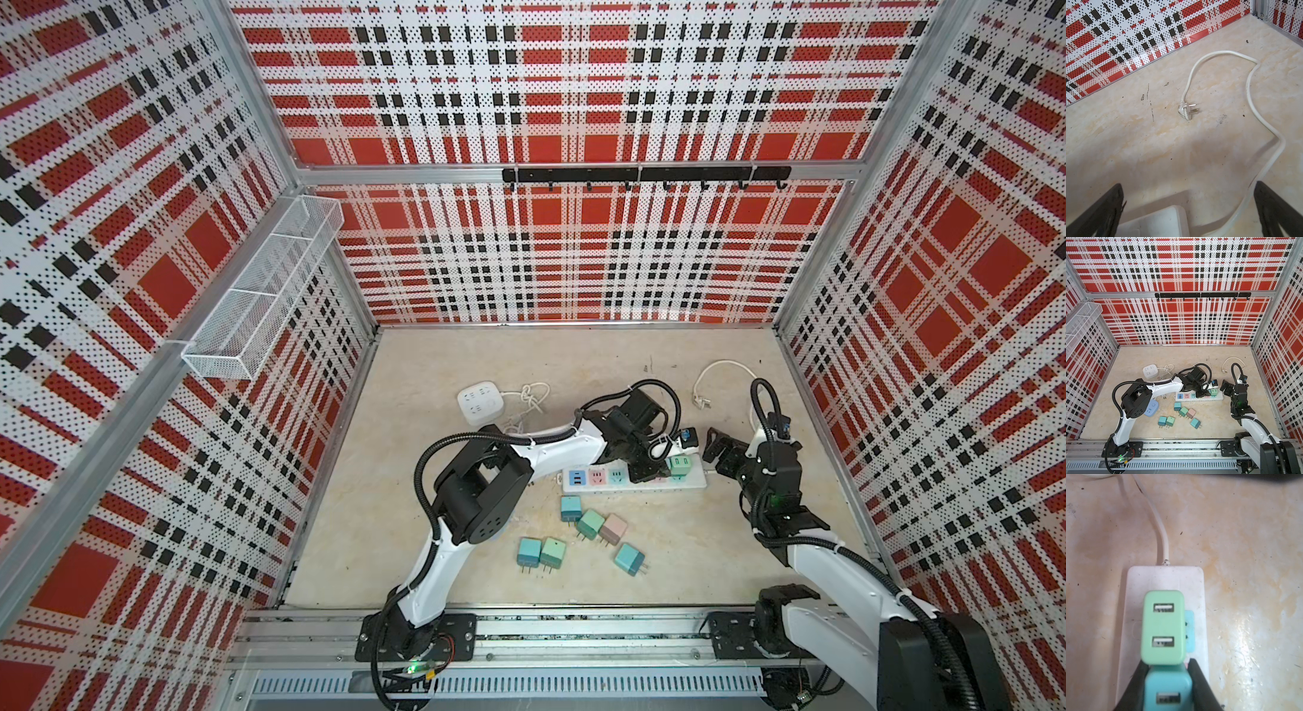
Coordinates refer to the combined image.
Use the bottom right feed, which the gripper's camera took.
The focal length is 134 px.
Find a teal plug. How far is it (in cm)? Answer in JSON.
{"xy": [1167, 689], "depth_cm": 7.2}
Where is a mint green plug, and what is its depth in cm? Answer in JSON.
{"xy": [1163, 628], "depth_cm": 8.1}
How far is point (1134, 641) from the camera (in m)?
0.120
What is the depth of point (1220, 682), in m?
0.136
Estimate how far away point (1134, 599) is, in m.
0.129
